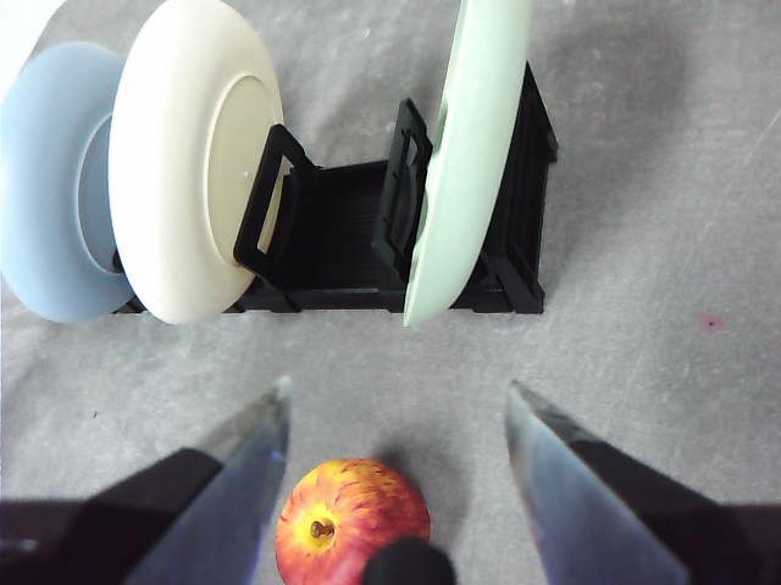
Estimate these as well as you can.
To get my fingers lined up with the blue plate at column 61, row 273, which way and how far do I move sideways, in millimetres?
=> left 194 millimetres
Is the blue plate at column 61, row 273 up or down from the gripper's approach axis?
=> down
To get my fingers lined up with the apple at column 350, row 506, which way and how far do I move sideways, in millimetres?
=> left 22 millimetres
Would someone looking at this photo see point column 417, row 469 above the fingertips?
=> no
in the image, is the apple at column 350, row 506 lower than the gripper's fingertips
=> yes
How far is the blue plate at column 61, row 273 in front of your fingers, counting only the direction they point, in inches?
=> approximately 7.3 inches
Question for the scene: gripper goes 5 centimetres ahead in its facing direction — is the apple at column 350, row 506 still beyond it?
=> yes
